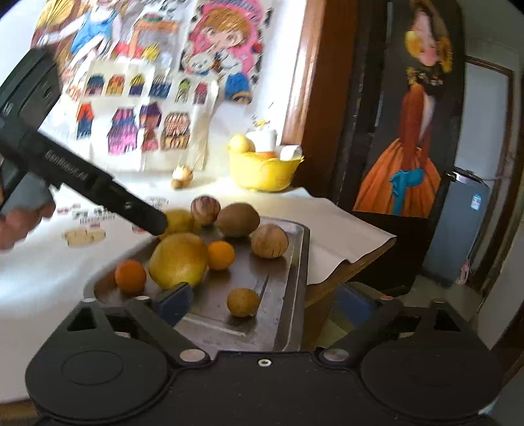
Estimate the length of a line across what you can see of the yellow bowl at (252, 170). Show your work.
True size ≈ 16.5 cm
Opposite edges: (230, 169), (293, 175)
Size in the image = √((293 − 230)² + (175 − 169)²) = 63 px
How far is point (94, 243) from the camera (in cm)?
27.4
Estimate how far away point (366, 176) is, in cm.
89.5
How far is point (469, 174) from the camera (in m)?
1.336
